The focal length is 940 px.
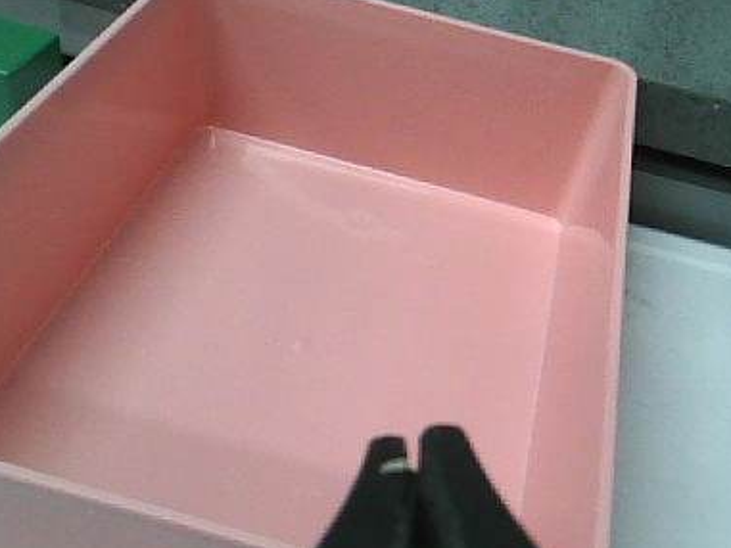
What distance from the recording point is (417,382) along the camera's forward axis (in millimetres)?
429

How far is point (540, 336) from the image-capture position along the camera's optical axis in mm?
463

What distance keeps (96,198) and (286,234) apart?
97 millimetres

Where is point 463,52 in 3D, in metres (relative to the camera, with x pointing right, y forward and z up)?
(0.051, 0.490, 0.116)

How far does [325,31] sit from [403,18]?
44 millimetres

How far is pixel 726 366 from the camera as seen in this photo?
47.0cm

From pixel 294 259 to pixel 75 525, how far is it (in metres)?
0.231

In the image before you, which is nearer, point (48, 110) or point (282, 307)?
point (48, 110)

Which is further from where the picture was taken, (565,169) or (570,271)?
(565,169)

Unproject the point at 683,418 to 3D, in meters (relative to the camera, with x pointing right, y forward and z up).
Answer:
(0.149, 0.440, -0.068)

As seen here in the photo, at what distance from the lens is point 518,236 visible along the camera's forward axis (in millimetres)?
520

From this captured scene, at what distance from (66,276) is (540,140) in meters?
0.253

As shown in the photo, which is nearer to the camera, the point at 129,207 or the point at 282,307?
the point at 282,307

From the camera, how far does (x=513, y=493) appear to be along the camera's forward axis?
0.392m

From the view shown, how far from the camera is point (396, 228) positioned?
509 millimetres

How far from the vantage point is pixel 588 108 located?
49.4 centimetres

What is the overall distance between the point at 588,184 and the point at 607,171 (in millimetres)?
47

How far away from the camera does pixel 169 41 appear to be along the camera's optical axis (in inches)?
19.06

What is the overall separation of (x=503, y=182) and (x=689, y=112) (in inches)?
4.23

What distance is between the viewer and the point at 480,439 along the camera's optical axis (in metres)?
0.410

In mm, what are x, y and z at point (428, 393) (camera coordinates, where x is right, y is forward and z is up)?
(29, 425, -54)

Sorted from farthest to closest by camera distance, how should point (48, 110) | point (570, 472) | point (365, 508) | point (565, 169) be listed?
point (565, 169) > point (48, 110) > point (570, 472) > point (365, 508)

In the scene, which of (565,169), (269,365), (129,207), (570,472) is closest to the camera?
(570,472)
